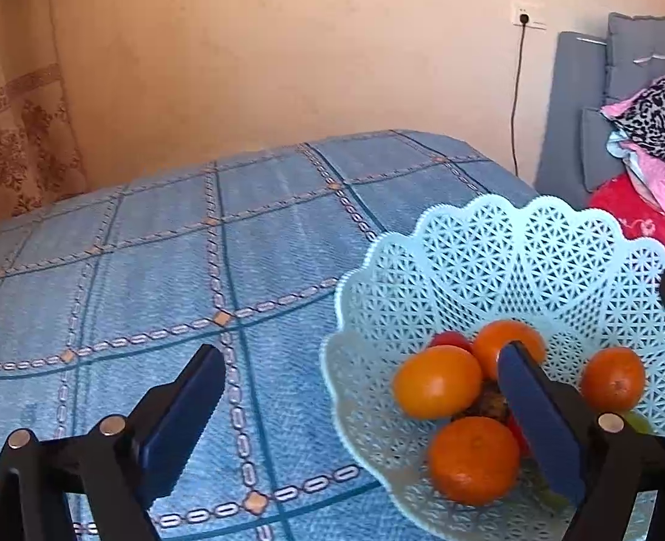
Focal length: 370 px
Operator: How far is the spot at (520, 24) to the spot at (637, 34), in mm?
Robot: 502 millimetres.
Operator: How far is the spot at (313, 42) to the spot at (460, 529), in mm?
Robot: 1116 millimetres.
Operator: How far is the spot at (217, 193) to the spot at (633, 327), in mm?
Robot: 400 millimetres.
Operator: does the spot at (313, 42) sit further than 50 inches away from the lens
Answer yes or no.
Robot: No.
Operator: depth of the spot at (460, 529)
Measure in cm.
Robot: 10.6 centimetres.
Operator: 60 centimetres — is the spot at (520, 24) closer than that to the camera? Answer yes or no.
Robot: No.
